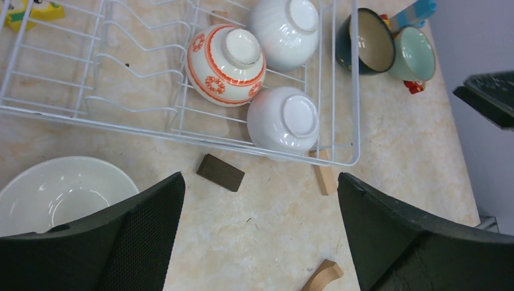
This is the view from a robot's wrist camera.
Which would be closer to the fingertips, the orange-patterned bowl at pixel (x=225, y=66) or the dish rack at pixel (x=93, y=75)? The orange-patterned bowl
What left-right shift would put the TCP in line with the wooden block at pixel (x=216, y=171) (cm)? Left by 6.0cm
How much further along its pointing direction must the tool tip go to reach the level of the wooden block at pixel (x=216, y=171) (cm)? 11.9cm
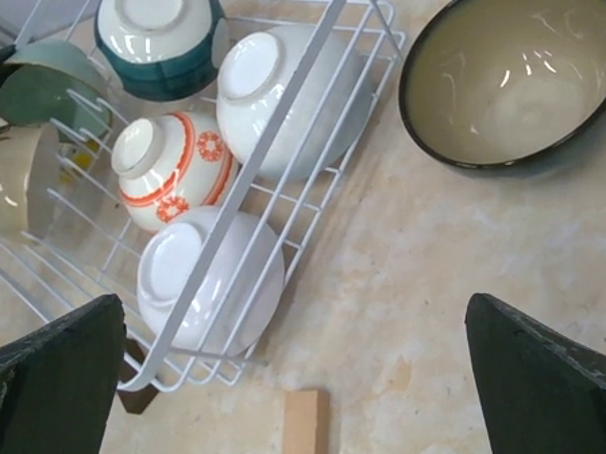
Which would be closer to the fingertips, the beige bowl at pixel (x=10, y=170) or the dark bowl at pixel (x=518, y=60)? The dark bowl
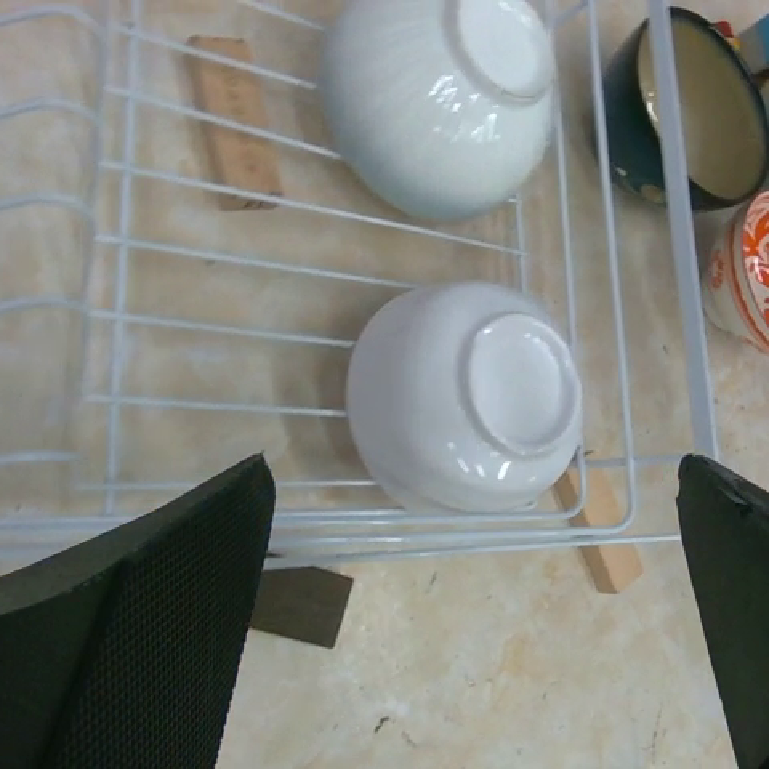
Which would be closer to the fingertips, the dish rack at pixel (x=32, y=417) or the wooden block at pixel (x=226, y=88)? The dish rack
